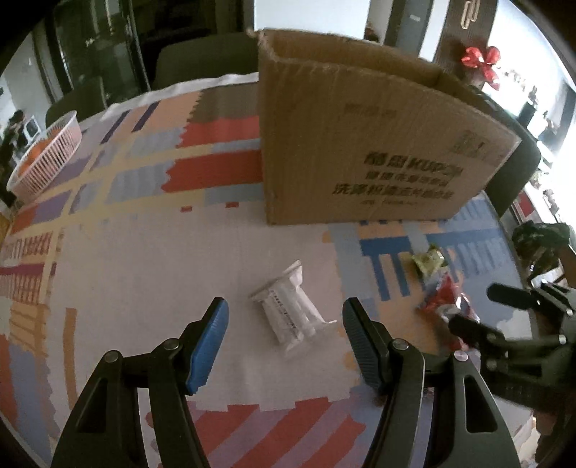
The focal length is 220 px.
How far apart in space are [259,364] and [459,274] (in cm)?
22.9

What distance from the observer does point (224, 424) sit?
125 mm

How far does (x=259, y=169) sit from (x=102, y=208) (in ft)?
0.712

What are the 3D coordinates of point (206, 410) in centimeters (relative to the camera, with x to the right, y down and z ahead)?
(-6.2, 12.9, 12.9)

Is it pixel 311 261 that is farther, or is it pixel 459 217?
pixel 459 217

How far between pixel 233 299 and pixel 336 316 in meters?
0.085

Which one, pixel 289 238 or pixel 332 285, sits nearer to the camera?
pixel 332 285

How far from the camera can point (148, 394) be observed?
12.8 centimetres

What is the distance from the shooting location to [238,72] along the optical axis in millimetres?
482

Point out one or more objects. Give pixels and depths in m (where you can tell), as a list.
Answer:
- white snack packet [291, 310]: 0.147 m
- cardboard box [360, 137]: 0.118 m
- pink slatted basket [50, 158]
- table [151, 274]: 0.180 m

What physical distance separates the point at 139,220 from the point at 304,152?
19.3 centimetres

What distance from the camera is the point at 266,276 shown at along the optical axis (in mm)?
186

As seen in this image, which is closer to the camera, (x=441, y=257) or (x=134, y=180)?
(x=441, y=257)

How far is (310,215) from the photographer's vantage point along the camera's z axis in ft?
0.642

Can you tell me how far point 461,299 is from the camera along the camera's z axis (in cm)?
16.3

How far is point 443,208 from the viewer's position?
7.74 inches

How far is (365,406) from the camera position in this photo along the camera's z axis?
0.441 ft

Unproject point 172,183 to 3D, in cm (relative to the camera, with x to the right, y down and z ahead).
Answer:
(-13.5, -7.3, 23.3)
